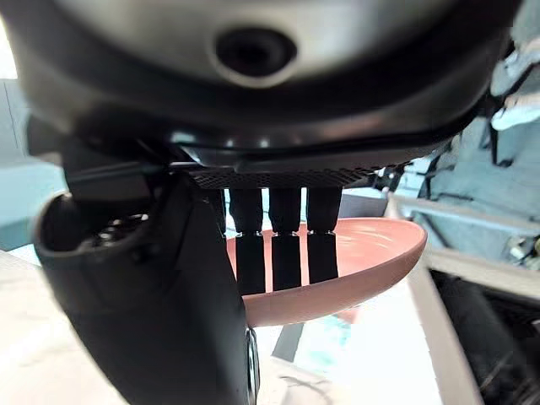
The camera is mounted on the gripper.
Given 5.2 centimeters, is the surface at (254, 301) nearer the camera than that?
No

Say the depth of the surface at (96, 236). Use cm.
Somewhere near 5.4 centimeters.

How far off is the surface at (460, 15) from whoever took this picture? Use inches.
Roughly 1.6 inches from the viewpoint.

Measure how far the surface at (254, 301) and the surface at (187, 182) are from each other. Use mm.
About 56 millimeters apart.

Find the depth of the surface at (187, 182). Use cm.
I'd say 6.1 centimeters.

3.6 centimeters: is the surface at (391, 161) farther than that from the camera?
Yes

